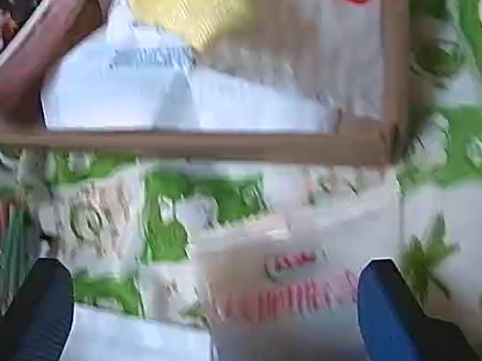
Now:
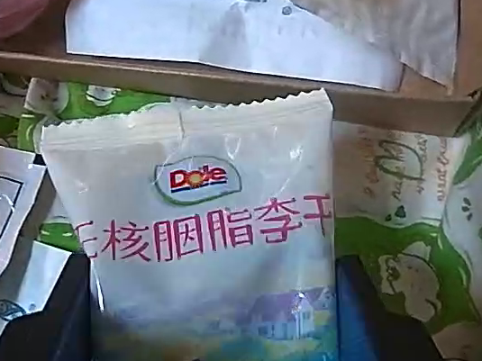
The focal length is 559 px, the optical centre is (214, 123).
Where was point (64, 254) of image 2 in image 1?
hidden
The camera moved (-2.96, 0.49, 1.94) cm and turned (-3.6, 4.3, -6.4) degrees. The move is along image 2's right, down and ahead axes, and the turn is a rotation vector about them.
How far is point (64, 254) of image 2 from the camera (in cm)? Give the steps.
Same point in image 1: hidden, so can't triangulate
Estimated depth: about 16.3 cm
